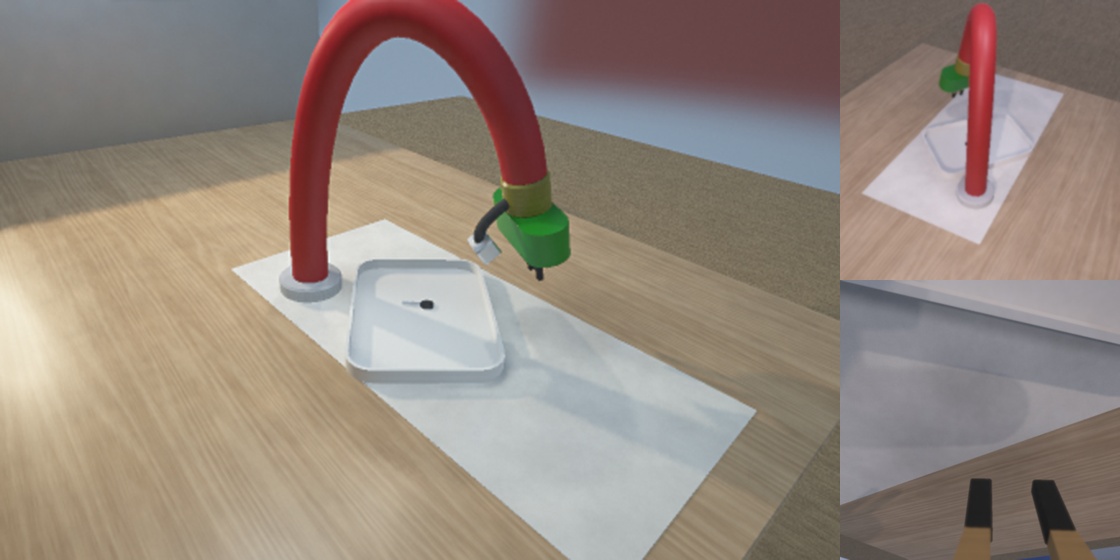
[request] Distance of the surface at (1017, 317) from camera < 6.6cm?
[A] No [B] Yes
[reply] [A] No
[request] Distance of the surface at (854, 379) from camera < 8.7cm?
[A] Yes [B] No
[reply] [B] No
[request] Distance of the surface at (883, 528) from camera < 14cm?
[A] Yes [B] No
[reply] [B] No
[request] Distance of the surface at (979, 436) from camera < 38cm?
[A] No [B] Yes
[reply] [B] Yes
